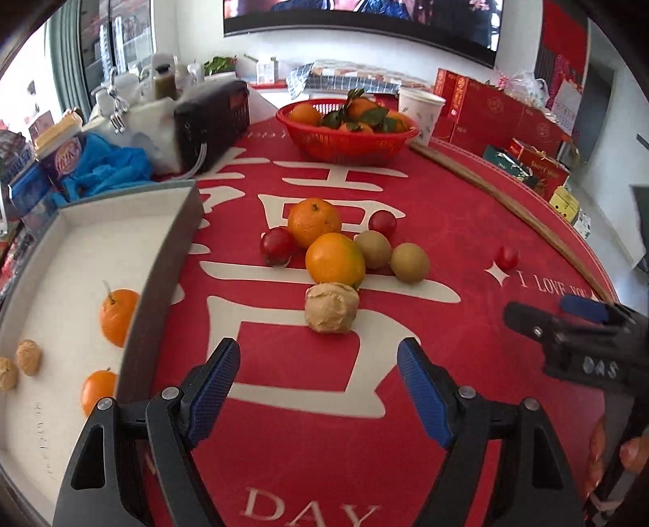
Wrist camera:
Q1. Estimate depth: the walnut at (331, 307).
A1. 123 millimeters

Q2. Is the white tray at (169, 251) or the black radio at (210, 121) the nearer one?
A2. the white tray

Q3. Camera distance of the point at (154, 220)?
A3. 193 millimeters

